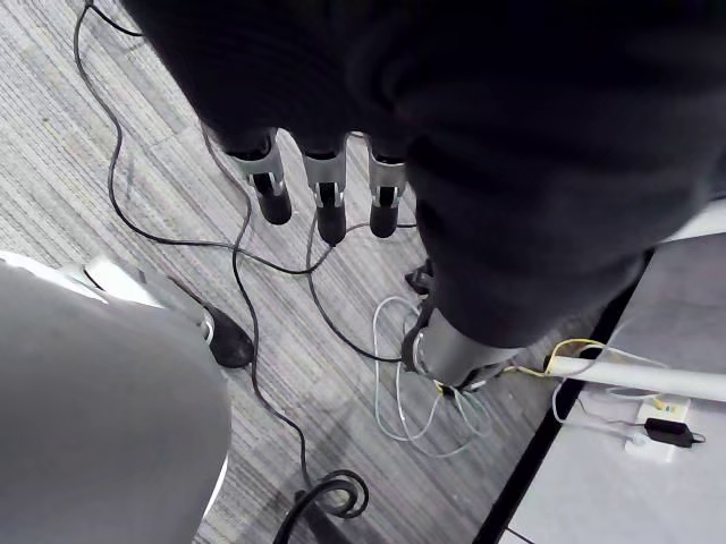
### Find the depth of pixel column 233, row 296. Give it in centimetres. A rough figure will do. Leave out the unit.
57

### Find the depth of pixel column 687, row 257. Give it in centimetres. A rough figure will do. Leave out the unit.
103

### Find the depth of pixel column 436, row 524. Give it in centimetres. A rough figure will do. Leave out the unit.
70

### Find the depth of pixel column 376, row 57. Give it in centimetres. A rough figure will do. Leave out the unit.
5

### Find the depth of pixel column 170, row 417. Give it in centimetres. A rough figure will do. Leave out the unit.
18

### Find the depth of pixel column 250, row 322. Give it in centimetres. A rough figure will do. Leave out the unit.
57

